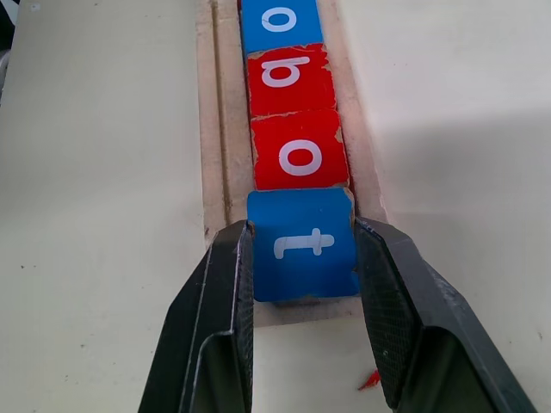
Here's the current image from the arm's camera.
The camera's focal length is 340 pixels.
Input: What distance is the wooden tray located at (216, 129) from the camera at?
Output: Its depth is about 127 millimeters.
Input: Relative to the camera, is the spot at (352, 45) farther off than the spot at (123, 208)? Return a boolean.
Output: true
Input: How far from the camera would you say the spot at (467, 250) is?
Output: Somewhere near 114 millimeters.
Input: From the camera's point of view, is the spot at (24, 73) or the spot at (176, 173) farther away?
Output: The spot at (24, 73) is further.
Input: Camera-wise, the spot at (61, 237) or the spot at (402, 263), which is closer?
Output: The closer one is the spot at (402, 263).
